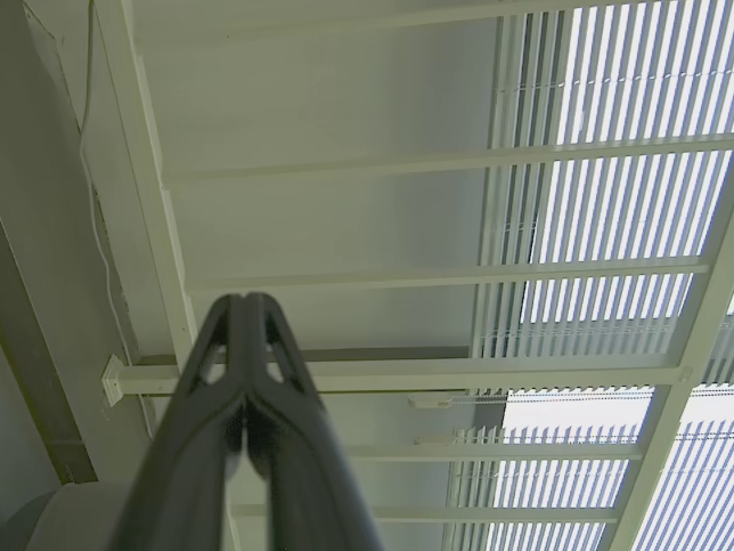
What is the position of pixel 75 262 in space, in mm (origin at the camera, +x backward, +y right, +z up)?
(-845, -478, 22)

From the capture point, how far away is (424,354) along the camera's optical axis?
1214 mm

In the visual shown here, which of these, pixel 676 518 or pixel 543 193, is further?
pixel 676 518

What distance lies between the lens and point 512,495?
129.2 centimetres

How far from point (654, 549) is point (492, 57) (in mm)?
1276

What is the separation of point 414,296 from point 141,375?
54.9 cm

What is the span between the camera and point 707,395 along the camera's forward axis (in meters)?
1.294

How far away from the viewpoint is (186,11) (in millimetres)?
844

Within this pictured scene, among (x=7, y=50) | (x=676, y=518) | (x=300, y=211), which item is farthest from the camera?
(x=676, y=518)

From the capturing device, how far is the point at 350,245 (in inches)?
44.71

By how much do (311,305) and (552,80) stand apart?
556 millimetres

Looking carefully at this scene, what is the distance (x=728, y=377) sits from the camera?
130.2cm

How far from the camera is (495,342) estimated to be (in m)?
1.112

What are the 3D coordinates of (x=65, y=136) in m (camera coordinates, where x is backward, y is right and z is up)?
(-0.825, -0.485, 0.232)

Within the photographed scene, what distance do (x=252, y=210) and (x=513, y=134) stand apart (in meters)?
0.467

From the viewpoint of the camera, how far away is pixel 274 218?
1083mm

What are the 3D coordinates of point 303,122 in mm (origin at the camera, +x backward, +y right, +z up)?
(-999, -112, 274)

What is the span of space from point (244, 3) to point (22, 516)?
0.823 m

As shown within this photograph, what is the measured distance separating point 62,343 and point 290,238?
49.1 centimetres

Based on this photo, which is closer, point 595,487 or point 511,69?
point 511,69

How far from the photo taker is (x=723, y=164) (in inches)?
37.11

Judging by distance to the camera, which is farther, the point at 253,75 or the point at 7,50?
the point at 253,75

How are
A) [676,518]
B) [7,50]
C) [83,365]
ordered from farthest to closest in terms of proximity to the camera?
[676,518] > [83,365] > [7,50]
